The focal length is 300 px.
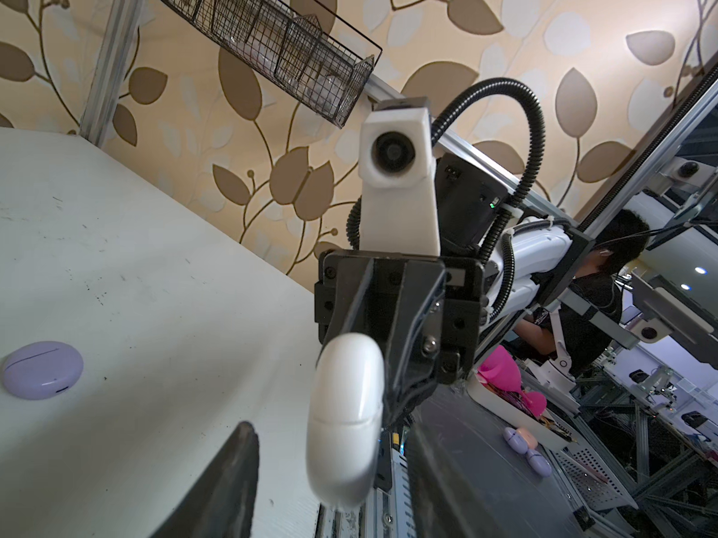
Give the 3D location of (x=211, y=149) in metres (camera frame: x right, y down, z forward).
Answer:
(-0.346, -0.259, 0.672)

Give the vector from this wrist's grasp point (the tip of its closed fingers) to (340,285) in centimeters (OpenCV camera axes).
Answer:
(-0.1, -4.3, 6.0)

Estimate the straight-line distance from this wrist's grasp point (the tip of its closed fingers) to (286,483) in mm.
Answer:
267

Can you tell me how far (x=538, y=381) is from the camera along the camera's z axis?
1138 mm

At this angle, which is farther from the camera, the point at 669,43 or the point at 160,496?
the point at 669,43

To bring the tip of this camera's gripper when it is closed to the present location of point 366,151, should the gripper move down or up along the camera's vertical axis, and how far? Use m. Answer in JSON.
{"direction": "up", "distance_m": 0.107}

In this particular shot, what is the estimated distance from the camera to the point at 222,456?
2.95 inches

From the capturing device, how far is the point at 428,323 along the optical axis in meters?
0.16

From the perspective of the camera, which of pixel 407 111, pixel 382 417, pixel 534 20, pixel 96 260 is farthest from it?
pixel 534 20

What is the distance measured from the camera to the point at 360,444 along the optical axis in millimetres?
88

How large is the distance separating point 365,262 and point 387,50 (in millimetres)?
590

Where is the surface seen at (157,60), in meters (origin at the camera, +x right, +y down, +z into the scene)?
(-0.444, -0.428, 0.624)

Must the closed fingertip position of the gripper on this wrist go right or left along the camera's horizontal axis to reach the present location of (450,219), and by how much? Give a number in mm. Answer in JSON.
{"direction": "right", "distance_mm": 78}

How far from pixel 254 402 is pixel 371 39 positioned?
0.64 m

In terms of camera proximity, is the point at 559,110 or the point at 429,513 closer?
the point at 429,513

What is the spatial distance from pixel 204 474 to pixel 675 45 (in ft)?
2.90

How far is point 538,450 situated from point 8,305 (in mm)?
941

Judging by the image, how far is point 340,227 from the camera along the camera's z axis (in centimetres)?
70.5

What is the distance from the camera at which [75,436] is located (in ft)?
0.73

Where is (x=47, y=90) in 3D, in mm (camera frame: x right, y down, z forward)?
(-605, -324, 533)

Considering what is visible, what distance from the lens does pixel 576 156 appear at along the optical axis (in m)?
0.64

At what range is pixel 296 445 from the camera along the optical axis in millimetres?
343

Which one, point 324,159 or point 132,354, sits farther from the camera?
point 324,159

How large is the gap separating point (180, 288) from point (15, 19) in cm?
49.7

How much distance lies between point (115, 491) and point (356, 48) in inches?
27.61

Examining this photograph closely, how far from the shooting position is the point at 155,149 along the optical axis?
0.68 m

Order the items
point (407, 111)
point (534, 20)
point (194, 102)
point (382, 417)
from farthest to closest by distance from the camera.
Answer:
point (194, 102) → point (534, 20) → point (407, 111) → point (382, 417)
